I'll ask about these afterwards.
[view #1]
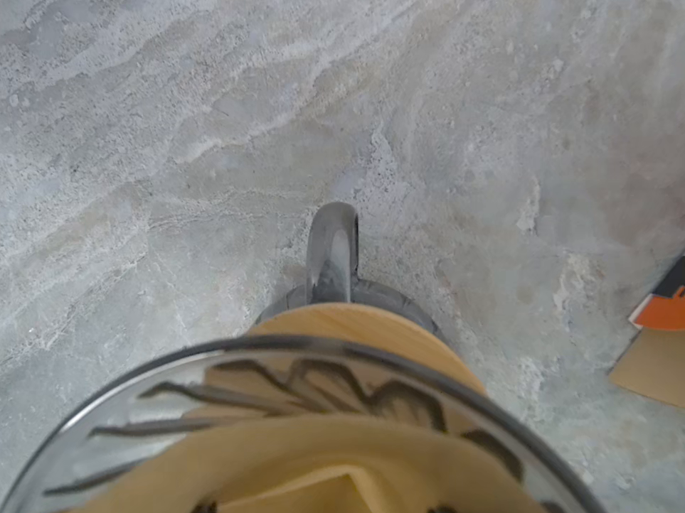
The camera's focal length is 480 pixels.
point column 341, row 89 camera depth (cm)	24.6
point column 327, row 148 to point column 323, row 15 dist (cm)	6.4
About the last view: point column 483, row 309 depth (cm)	23.8
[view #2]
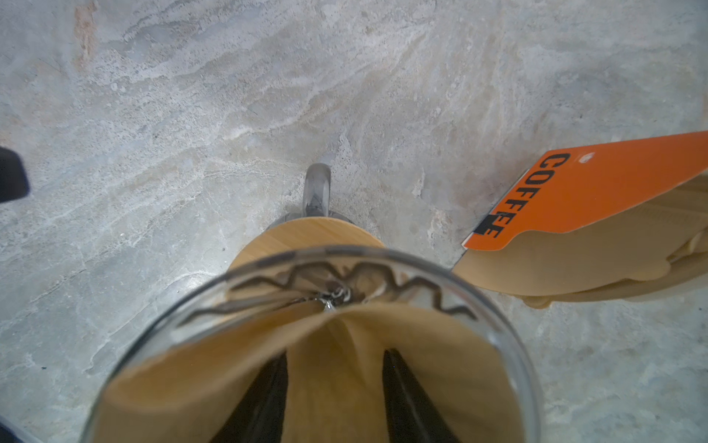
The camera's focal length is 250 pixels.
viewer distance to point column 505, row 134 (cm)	23.2
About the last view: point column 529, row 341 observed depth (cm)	24.0
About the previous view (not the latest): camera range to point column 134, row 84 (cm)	25.6
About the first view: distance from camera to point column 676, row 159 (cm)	23.1
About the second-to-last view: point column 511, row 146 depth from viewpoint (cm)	23.8
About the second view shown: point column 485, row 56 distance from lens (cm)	22.8
